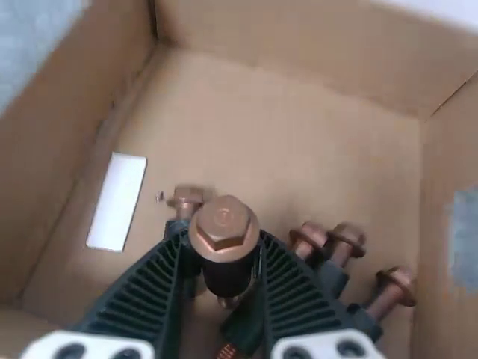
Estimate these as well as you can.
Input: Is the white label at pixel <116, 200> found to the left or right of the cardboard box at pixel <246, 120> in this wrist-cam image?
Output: left
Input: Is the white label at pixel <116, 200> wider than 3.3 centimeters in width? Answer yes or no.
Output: no
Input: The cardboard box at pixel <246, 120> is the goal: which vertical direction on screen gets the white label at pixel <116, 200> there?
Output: up
